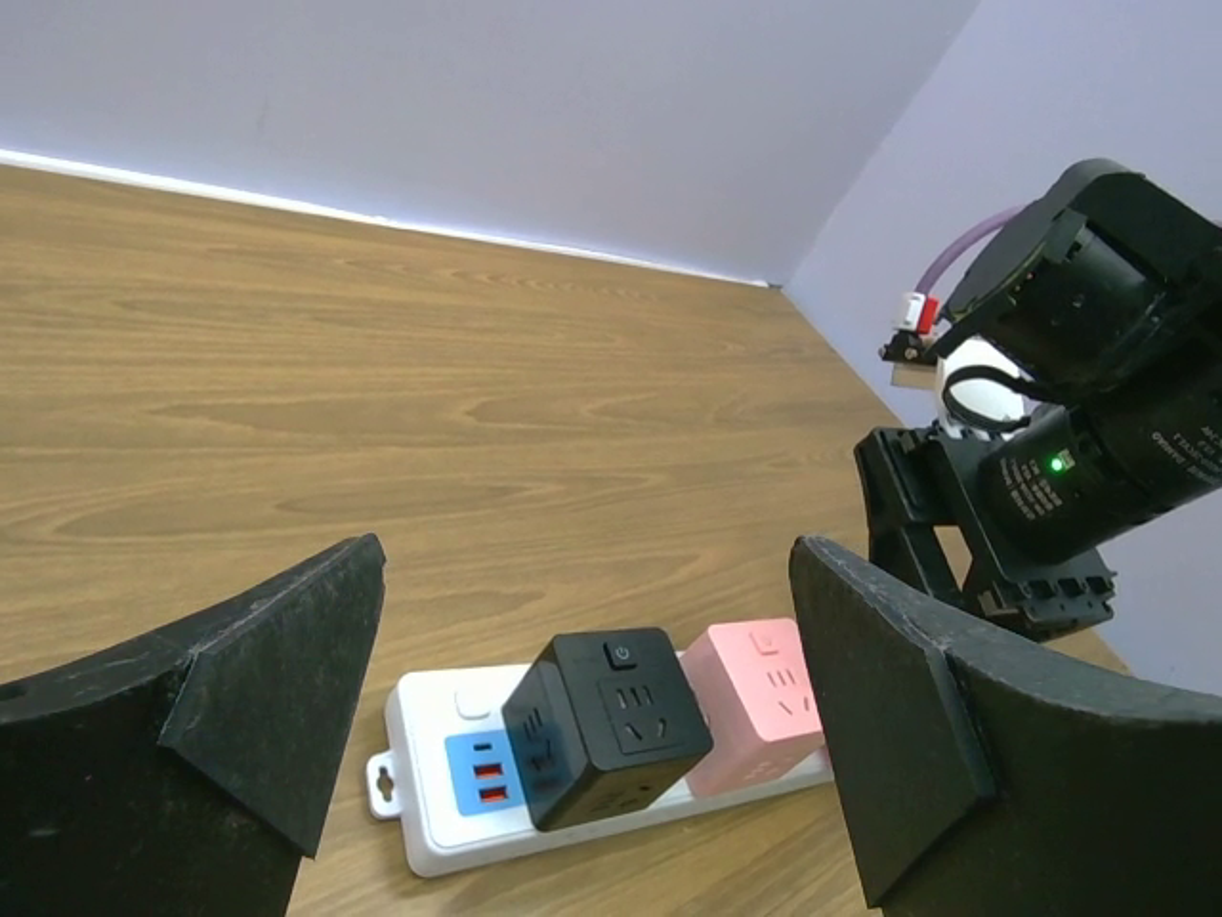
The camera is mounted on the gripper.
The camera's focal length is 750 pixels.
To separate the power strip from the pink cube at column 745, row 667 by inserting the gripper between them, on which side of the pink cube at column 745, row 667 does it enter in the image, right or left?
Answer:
Left
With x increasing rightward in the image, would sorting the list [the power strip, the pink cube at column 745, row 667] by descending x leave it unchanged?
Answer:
No
